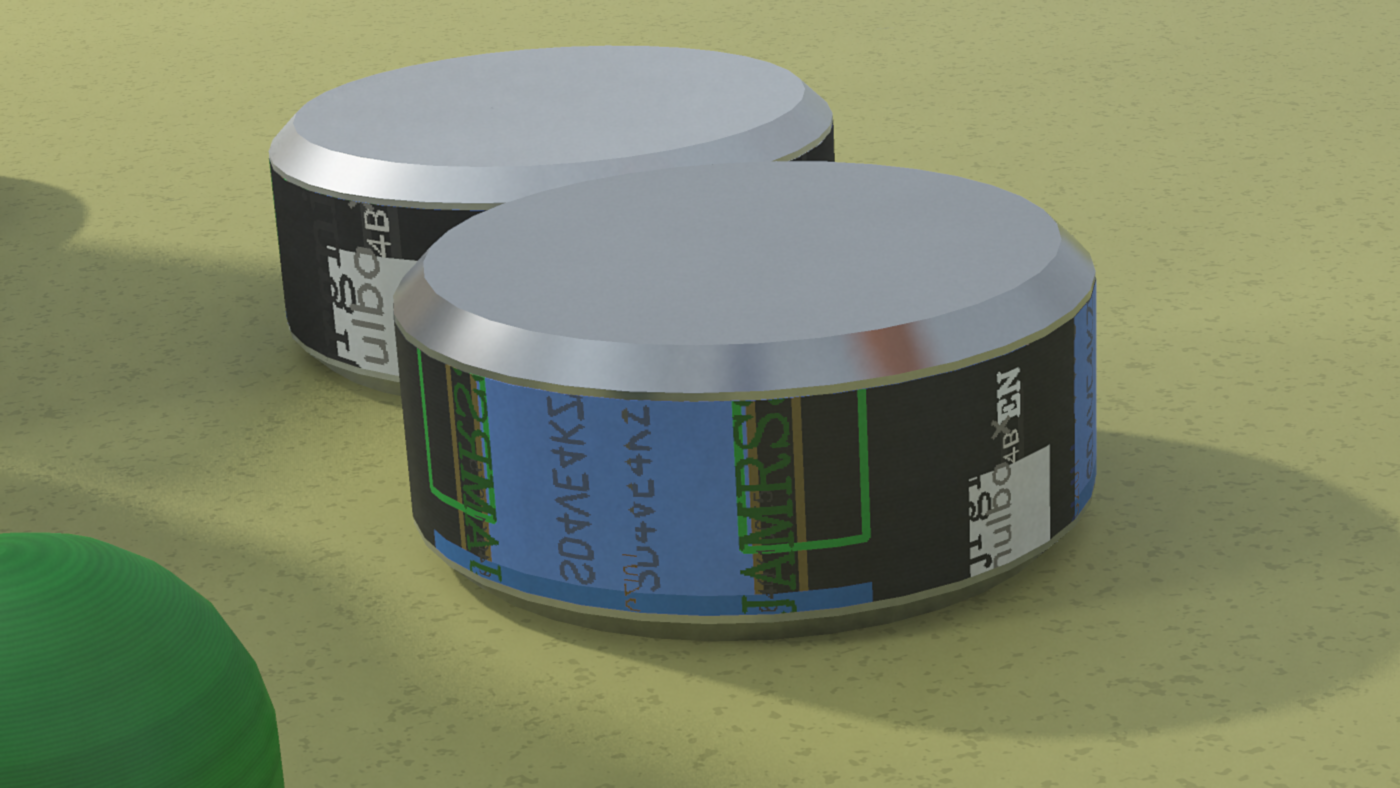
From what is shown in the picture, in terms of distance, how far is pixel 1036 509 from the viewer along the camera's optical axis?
0.969ft

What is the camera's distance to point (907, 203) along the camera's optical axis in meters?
0.326

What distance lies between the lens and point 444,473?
299 mm

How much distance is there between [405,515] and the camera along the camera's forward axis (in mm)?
330

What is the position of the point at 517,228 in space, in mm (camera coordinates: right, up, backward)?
(-23, 21, -325)

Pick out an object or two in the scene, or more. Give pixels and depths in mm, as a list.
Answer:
- can (749,397): 275 mm

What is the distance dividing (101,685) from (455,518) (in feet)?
0.320

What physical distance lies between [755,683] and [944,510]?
29mm

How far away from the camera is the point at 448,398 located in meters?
0.293

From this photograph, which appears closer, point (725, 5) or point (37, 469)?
point (37, 469)

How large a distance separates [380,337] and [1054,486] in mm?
111

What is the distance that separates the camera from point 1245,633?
0.284 m

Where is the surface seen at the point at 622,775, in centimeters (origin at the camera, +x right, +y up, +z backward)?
(-0.8, -3.8, -26.1)

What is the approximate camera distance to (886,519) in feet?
0.927

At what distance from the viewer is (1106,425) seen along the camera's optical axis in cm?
34.7

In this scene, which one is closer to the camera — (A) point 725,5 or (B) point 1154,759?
(B) point 1154,759

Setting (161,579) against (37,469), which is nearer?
(161,579)

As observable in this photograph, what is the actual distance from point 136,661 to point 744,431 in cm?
8.8
